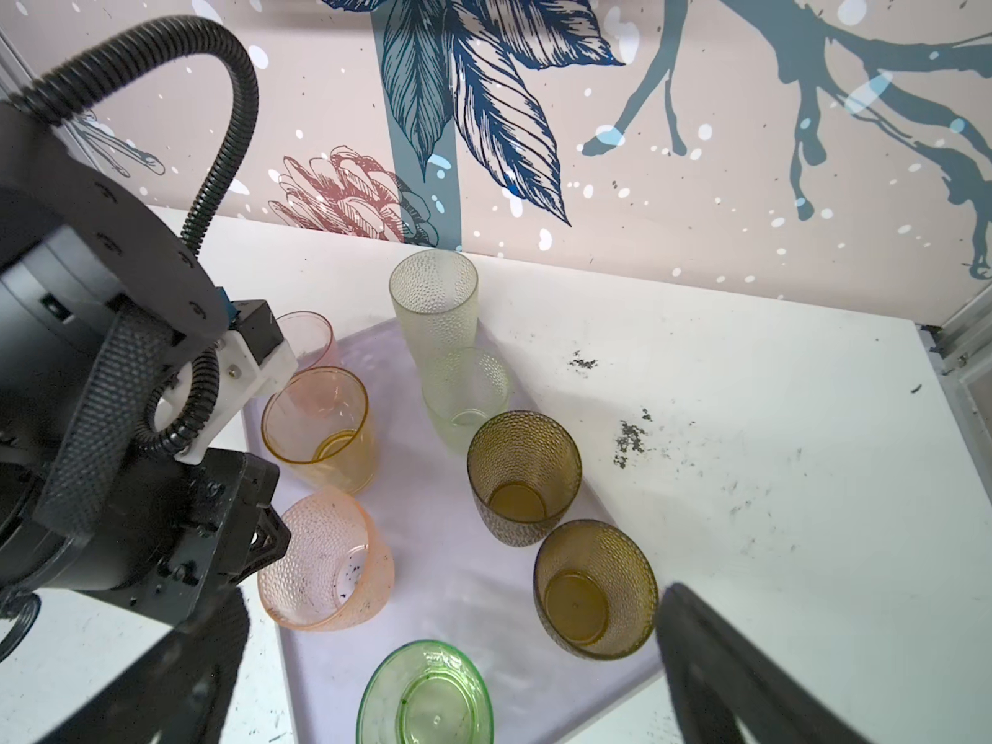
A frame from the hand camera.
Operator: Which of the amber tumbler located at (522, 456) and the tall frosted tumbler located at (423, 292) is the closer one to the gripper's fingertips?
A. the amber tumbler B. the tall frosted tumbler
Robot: A
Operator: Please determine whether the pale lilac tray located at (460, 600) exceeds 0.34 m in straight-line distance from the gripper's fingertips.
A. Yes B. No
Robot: B
